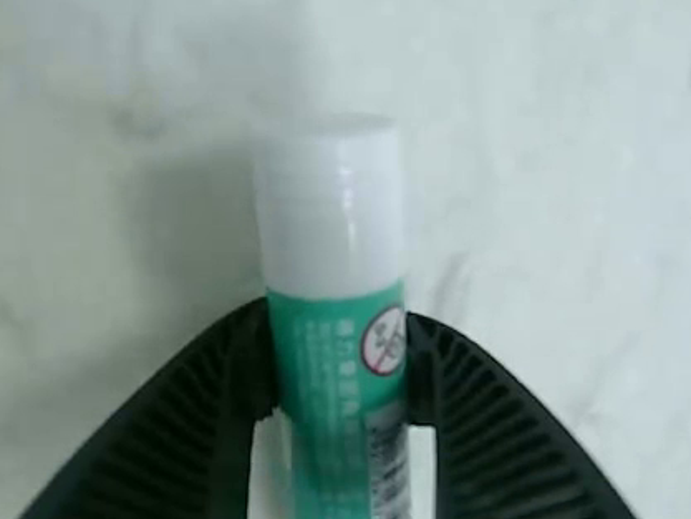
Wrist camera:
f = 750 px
(1) What is the direct line distance between the spot at <328, 148> and the white-capped green glue stick @ <333, 398>? Roughly is fine. Tell me briefly.
Solution: The distance is about 0.04 m.
(2) Along the viewing direction, how far away is the white table @ <670, 101>? Roughly is fine. Tell me briefly.
Solution: Roughly 0.15 m.
(3) How far from the white table @ <670, 101> is the spot at <171, 146>? Roughly is fine. Tell me briefly.
Solution: That's roughly 0.10 m.
(4) What's the spatial distance between the spot at <108, 380> and the spot at <279, 347>? Roughly is fine. Tell me briefly.
Solution: Roughly 0.03 m.
(5) Range to the white-capped green glue stick @ <333, 398>? Roughly is fine. Tell me briefly.
Solution: About 0.12 m.
(6) What distance separates the spot at <7, 385> from the camera? Roughly is fine. Tell me briefly.
Solution: Somewhere near 0.13 m.
